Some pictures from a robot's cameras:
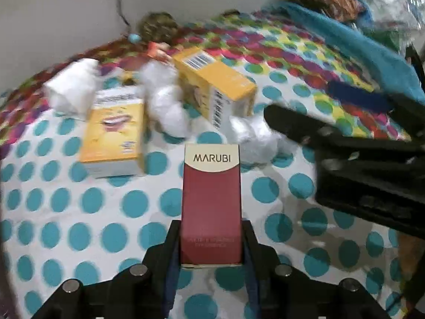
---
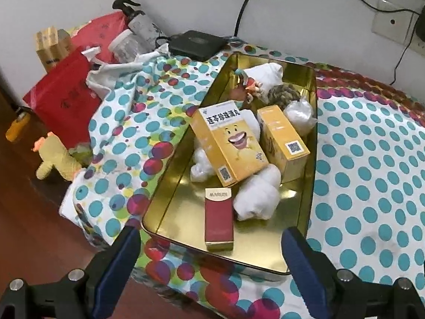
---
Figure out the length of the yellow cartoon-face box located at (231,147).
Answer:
Maybe 85 mm.
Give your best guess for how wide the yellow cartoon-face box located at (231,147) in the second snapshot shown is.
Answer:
57 mm wide.
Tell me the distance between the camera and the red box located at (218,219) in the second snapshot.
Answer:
About 226 mm.
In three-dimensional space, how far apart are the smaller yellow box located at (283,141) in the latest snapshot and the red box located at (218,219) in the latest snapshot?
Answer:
They're about 113 mm apart.
